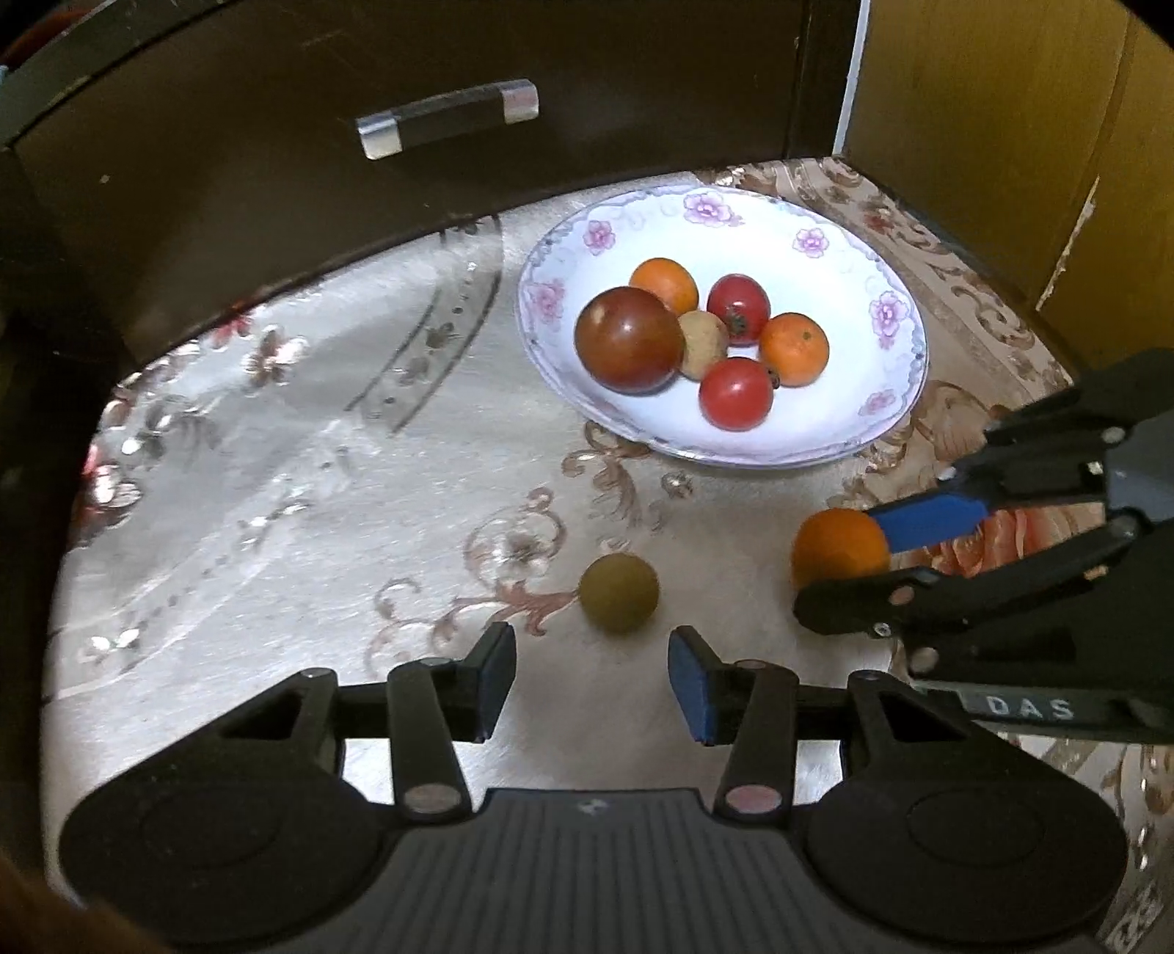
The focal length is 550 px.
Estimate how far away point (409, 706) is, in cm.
8.4
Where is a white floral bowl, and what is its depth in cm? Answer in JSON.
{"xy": [892, 397], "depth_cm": 18.8}
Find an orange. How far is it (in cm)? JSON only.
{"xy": [839, 547], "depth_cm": 14.6}
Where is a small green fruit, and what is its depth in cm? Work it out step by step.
Pixel: (618, 591)
Opposite edges: (595, 628), (642, 559)
Size in the image = sqrt((642 - 595)**2 + (628 - 559)**2) = 83 px
Physical size ~ 2.7 cm
Depth = focal length * physical size / size in the image = 550 * 2.7 / 83 = 17.9 cm
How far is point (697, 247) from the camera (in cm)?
25.9
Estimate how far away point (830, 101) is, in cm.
27.1
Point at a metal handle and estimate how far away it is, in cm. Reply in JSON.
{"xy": [448, 118], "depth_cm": 20.6}
